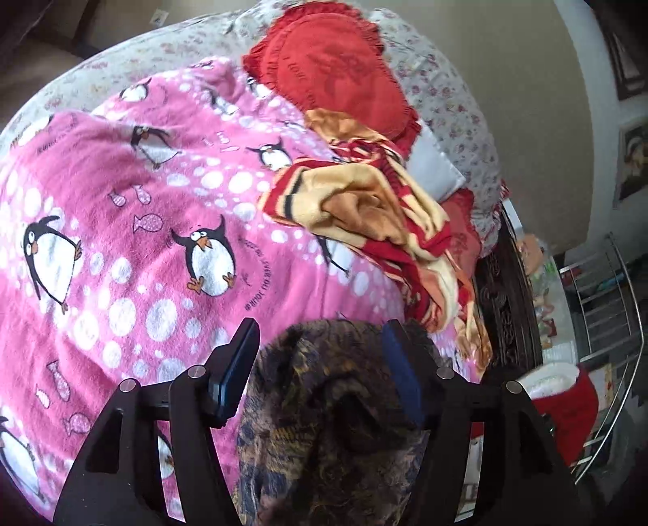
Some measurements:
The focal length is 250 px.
Q: What's the camera's distance to the point at column 280, row 458 (millimetres)? Leave out the unit.
A: 118
Q: The point at column 444, row 293 — depth (millimetres)? Leave out the unit.
A: 322
Q: Relative to the camera, is the point at column 506, row 303 nearer than the point at column 135, row 371?
A: no
